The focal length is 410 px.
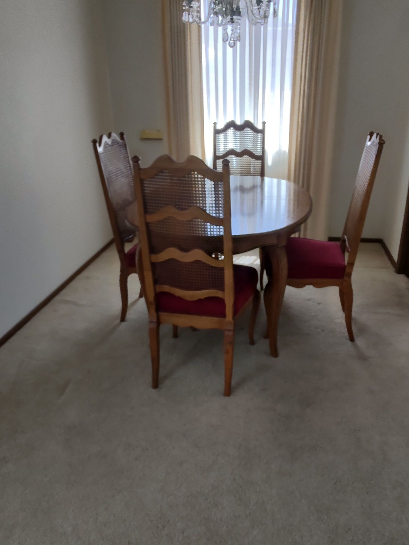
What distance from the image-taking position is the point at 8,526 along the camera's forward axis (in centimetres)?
138

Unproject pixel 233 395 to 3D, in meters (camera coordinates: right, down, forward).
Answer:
(0.14, 0.59, 1.95)

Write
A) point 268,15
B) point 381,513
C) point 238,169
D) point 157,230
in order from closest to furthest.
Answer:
point 381,513
point 157,230
point 268,15
point 238,169

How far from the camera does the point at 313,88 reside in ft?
11.1

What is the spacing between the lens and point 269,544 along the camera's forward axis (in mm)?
1295

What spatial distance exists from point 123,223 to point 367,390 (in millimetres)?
1651

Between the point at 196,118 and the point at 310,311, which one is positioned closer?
the point at 310,311

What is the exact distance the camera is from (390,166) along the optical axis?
357 centimetres

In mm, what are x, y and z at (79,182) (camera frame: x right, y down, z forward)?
(-1021, -734, 3322)

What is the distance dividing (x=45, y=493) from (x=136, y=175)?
1238 millimetres

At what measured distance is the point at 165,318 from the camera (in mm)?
1941

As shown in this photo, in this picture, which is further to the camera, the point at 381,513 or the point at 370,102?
the point at 370,102

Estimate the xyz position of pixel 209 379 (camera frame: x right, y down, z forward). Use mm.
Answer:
(24, 545, 2064)

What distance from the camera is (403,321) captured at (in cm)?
253

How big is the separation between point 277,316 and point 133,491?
1077mm

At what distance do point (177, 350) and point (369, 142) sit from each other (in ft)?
5.25

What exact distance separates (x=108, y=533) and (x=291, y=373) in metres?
1.12

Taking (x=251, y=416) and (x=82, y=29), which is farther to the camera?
(x=82, y=29)

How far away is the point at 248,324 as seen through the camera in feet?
8.29

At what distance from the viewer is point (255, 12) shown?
2.10 meters

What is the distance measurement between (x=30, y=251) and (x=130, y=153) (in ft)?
5.22

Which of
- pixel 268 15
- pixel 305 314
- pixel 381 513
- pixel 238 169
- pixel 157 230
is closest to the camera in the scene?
pixel 381 513

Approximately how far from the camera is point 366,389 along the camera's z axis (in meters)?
1.96
